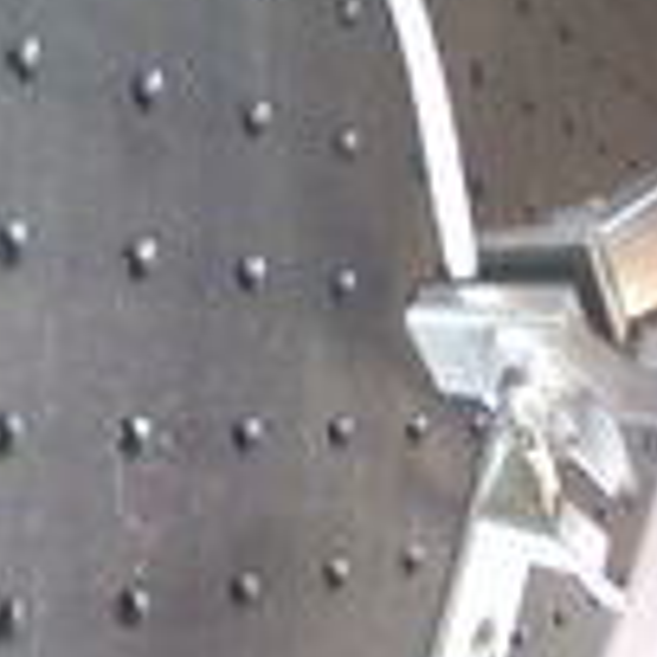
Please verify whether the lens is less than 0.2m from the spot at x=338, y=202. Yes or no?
Yes.
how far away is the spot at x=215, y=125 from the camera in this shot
About 14.0cm.
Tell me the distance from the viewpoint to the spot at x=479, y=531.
About 18.5cm.
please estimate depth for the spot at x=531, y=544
About 17.5cm.
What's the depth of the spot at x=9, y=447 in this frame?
About 11.4cm.
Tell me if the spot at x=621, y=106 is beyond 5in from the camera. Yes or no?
Yes.
